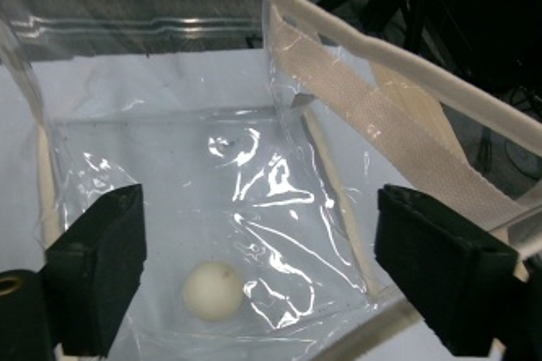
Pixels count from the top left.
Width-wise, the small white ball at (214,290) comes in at 5cm.
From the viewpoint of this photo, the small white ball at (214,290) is 27cm away.
